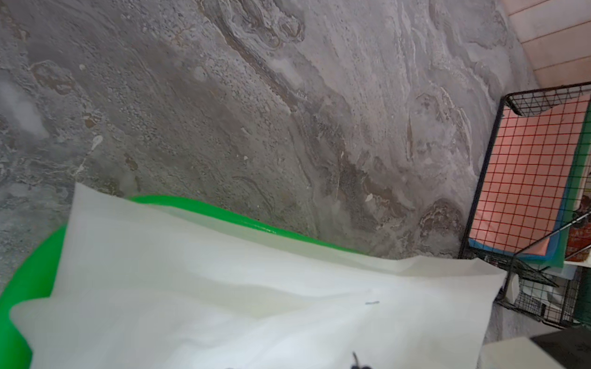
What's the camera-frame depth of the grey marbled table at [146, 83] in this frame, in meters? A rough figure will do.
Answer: 0.23 meters
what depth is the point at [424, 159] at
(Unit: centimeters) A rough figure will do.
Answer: 40 centimeters
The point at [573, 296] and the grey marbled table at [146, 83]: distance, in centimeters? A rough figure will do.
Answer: 66 centimeters
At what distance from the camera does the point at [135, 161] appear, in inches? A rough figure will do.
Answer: 9 inches
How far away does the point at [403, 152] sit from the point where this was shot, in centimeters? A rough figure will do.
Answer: 38 centimeters
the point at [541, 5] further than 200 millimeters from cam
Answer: Yep
